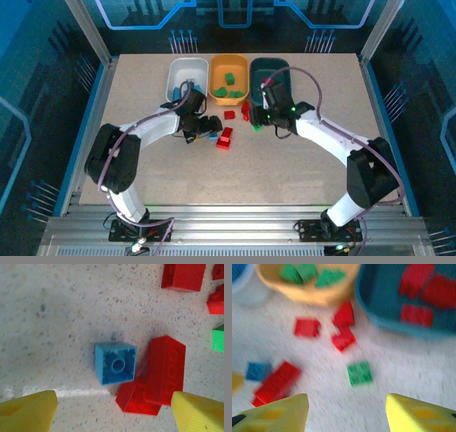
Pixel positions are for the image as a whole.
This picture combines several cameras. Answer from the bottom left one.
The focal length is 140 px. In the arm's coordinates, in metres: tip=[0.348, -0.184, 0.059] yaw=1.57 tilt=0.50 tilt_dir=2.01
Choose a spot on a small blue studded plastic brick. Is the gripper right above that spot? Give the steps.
Small blue studded plastic brick: at (115, 367)
Going straight down, the gripper lands at: (101, 382)
Gap right in the picture ≈ 0.015 m
Gap up in the picture ≈ 0.010 m
Picture right, in the arm's axes = (cos(yaw), sin(yaw)) = (cos(1.57), sin(1.57)) = (0.001, 1.000)
Picture up, in the arm's axes = (-sin(yaw), cos(yaw)) = (-1.000, 0.001)
Move = gap right · picture right + gap up · picture up = 0.015 · (0.001, 1.000) + 0.010 · (-1.000, 0.001) = (-0.010, 0.015) m
Target = tip + move = (0.348, -0.184) + (-0.010, 0.015) = (0.338, -0.169) m
Length of the move = √((-0.010)² + 0.015²) = 0.018 m
Lined up (within 0.02 m)? 0.018 < 0.02, so yes
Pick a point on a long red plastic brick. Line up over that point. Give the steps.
Long red plastic brick: at (166, 369)
Going straight down, the gripper lands at: (101, 382)
Gap right in the picture ≈ 0.059 m
Gap up in the picture ≈ 0.006 m
Picture right, in the arm's axes = (cos(yaw), sin(yaw)) = (cos(1.57), sin(1.57)) = (0.001, 1.000)
Picture up, in the arm's axes = (-sin(yaw), cos(yaw)) = (-1.000, 0.001)
Move = gap right · picture right + gap up · picture up = 0.059 · (0.001, 1.000) + 0.006 · (-1.000, 0.001) = (-0.006, 0.059) m
Target = tip + move = (0.348, -0.184) + (-0.006, 0.059) = (0.342, -0.125) m
Length of the move = √((-0.006)² + 0.059²) = 0.059 m
Already lined up (within 0.02 m)? 0.059 ≥ 0.02, so no
